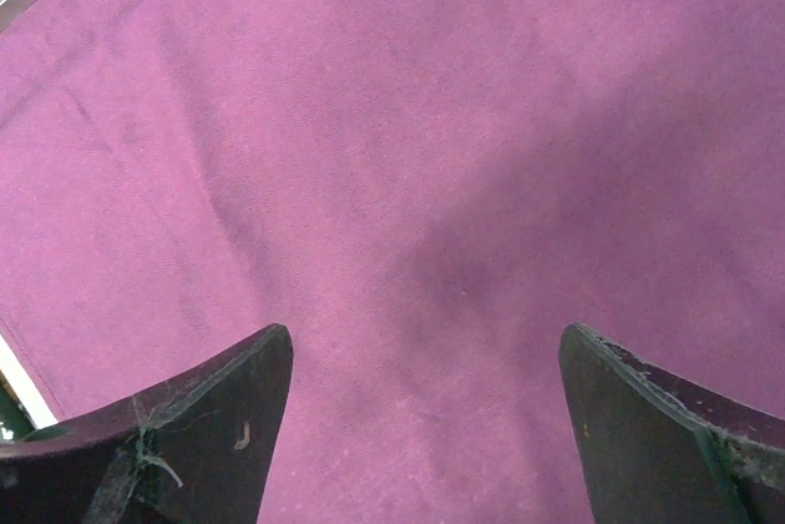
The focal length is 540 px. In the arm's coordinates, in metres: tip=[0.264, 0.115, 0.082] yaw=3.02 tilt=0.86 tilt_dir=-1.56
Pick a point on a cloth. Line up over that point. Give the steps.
Cloth: at (416, 160)
Spot straight below the gripper: (454, 308)
Offset right in the picture ≈ -0.016 m
Offset up in the picture ≈ 0.062 m
Picture right, in the arm's axes = (cos(yaw), sin(yaw)) = (cos(3.02), sin(3.02)) = (-0.993, 0.121)
Picture up, in the arm's axes = (-sin(yaw), cos(yaw)) = (-0.121, -0.993)
Move = offset right × picture right + offset up × picture up = -0.016 × (-0.993, 0.121) + 0.062 × (-0.121, -0.993) = (0.008, -0.064) m
Goal = tip + move = (0.264, 0.115) + (0.008, -0.064) = (0.272, 0.051) m
Distance to move = √(0.008² + (-0.064)²) = 0.064 m
Lined up already (within 0.02 m)? 0.064 ≥ 0.02, so no
